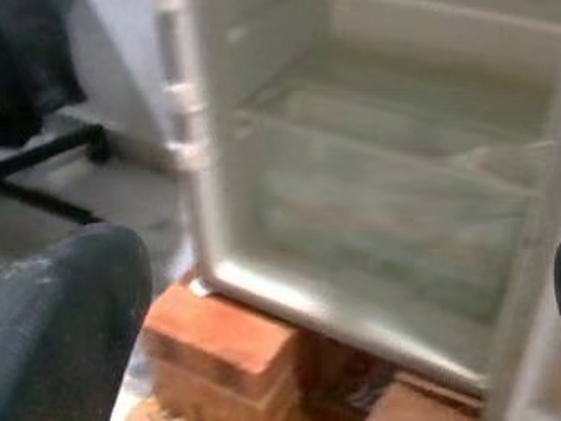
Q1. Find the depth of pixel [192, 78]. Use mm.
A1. roughly 752 mm

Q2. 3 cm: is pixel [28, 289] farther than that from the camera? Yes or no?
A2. yes

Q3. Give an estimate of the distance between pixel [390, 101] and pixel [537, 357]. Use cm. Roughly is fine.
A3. roughly 44 cm

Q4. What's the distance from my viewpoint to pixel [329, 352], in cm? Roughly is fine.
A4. roughly 103 cm

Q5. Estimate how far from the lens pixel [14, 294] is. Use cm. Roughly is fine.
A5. roughly 7 cm

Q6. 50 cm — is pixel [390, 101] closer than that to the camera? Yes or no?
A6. no

